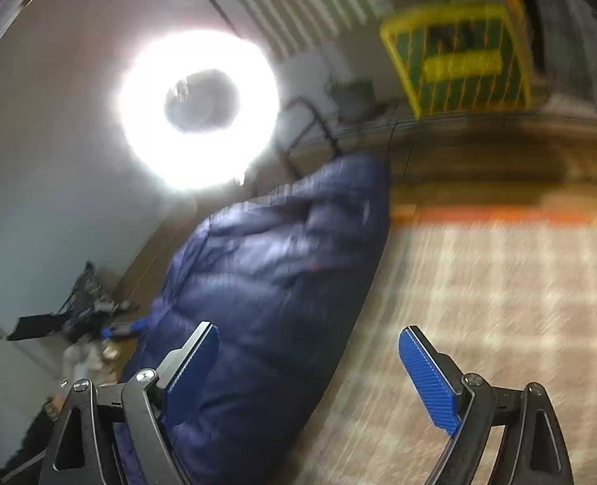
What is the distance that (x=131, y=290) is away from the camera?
1626 millimetres

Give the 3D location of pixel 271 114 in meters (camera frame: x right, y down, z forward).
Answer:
(-0.047, -0.221, 0.399)

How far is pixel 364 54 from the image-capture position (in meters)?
0.60

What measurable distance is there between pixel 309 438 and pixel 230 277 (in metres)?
0.17

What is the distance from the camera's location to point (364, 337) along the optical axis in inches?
7.07

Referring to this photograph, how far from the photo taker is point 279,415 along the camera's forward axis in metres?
0.14

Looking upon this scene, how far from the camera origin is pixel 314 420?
0.15 metres

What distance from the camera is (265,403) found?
0.466 feet

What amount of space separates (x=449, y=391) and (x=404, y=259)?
16.2cm

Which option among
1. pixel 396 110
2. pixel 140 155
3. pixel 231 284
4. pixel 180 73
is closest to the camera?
pixel 231 284

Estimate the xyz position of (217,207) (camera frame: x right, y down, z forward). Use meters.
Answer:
(-0.539, -0.238, 1.630)

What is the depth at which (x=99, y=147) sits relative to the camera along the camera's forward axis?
1650mm

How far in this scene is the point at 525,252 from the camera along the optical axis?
0.14 metres

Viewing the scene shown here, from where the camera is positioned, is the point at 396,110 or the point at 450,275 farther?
the point at 396,110

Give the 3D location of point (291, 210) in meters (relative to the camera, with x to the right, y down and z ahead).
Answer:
(-0.007, -0.034, 0.276)

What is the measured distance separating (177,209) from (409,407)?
8.113 ft

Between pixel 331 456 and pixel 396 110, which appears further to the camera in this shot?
pixel 396 110

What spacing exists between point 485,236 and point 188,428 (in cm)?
29.5

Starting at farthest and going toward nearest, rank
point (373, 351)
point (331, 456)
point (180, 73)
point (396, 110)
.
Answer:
point (396, 110), point (180, 73), point (373, 351), point (331, 456)

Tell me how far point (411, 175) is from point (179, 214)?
1.92m

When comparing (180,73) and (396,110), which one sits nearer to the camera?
(180,73)

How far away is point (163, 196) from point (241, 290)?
2.41 m

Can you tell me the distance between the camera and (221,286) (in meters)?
0.25
